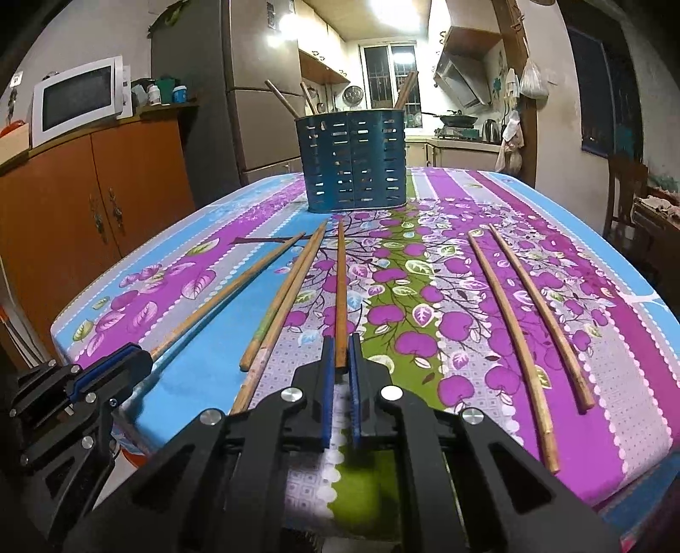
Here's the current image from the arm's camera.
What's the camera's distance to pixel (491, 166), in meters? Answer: 1.399 m
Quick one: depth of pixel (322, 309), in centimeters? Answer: 17.8 cm
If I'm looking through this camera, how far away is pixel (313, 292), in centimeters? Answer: 19.7 cm
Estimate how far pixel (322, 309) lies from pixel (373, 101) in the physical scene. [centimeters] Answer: 382.0 cm
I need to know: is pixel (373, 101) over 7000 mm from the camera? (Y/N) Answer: N
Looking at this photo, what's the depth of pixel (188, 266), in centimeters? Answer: 26.7 cm
